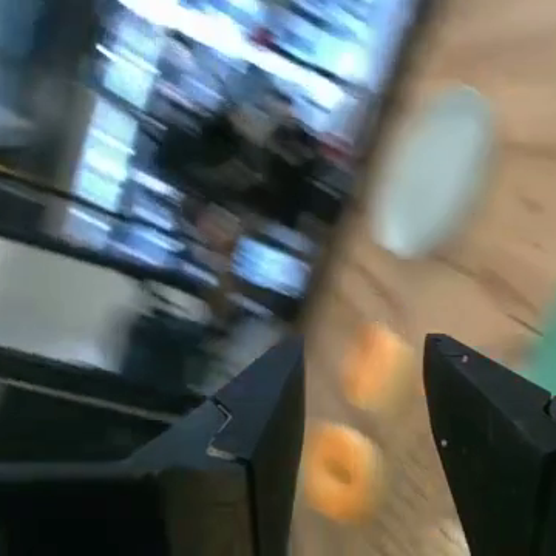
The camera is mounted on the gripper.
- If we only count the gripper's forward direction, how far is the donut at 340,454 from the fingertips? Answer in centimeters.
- approx. 28.0 cm
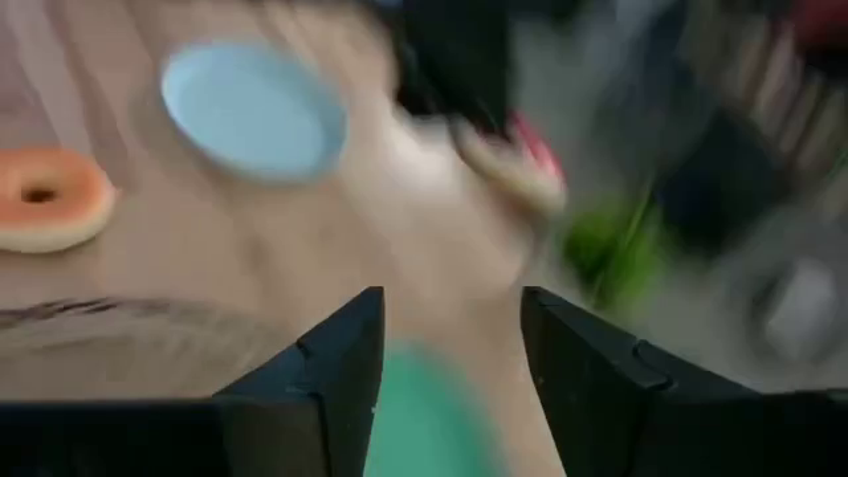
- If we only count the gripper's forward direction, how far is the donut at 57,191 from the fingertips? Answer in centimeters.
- approx. 19.6 cm
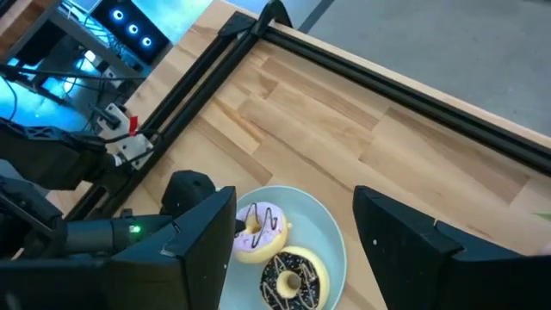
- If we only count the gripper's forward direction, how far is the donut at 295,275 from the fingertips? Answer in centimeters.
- approx. 16.3 cm
